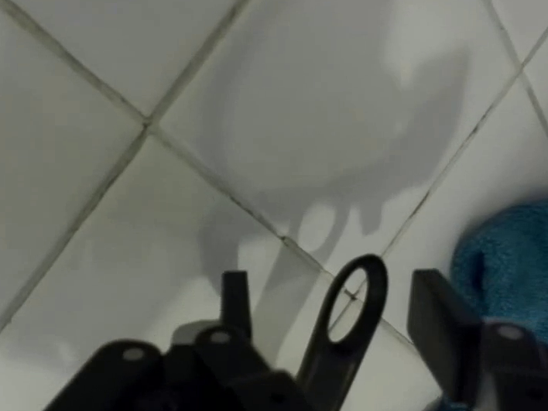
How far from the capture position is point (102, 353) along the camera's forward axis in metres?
0.115

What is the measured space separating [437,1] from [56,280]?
15.2 centimetres

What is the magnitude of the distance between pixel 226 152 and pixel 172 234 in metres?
0.030

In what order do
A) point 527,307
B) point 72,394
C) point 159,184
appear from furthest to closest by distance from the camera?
point 527,307 → point 159,184 → point 72,394

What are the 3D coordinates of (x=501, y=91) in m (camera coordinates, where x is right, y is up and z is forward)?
(0.088, 0.044, 0.232)

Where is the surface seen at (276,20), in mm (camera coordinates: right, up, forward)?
(0, 53, 166)

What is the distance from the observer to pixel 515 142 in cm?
24.7

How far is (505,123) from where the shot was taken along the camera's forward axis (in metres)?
0.240

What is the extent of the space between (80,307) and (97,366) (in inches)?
2.18

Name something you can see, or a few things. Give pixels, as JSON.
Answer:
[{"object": "handle", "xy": [330, 374]}]

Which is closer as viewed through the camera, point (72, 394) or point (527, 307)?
point (72, 394)

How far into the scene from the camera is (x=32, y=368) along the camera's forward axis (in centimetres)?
15.8

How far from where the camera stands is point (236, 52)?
0.533 feet

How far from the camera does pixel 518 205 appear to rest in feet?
0.848

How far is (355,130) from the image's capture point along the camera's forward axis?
0.646 feet

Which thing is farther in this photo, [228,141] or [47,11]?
[228,141]

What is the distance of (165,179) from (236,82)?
0.035 metres

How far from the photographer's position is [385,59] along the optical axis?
0.194 metres
